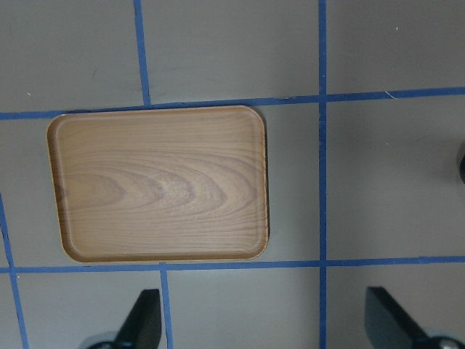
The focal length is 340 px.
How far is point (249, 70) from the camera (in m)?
0.457
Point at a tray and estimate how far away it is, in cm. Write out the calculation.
Location: (155, 185)
Edges: (55, 189), (266, 181)
Size in the image = √((266 − 55)² + (189 − 181)²) = 211 px
Physical size ≈ 31.2 cm
Distance = focal length × physical size ÷ size in the image = 340 × 31.2 ÷ 211 = 50.3 cm
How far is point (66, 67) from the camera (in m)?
0.468
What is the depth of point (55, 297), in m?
0.537
